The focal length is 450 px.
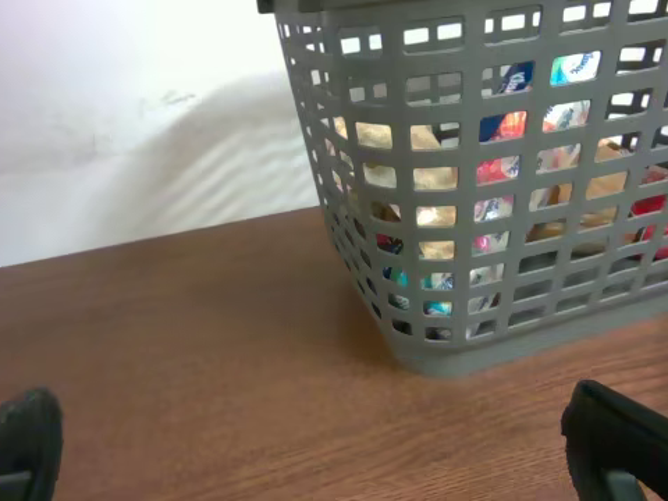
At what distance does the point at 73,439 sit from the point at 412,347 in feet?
0.829

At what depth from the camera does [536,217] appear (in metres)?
0.255

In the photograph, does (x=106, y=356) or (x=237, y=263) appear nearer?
(x=106, y=356)

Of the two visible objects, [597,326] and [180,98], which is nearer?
[597,326]

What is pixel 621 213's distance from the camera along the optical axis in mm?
272

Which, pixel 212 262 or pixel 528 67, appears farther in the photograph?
pixel 212 262

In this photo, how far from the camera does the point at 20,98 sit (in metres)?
0.496

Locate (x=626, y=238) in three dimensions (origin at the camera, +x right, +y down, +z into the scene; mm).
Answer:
(217, -9, 330)

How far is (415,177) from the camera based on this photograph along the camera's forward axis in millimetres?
242

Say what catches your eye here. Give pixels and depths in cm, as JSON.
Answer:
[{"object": "white wall", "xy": [73, 113], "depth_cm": 51.4}]

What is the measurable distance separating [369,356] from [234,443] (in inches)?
4.71

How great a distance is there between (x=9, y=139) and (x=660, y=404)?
0.663 metres

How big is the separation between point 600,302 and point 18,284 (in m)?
0.603

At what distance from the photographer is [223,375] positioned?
0.361 m

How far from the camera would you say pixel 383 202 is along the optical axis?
0.827 ft

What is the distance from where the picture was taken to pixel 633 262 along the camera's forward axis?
0.319 meters

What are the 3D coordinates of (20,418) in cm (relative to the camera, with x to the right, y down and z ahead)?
(-5.6, 3.0, 8.0)

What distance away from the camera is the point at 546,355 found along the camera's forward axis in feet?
1.112
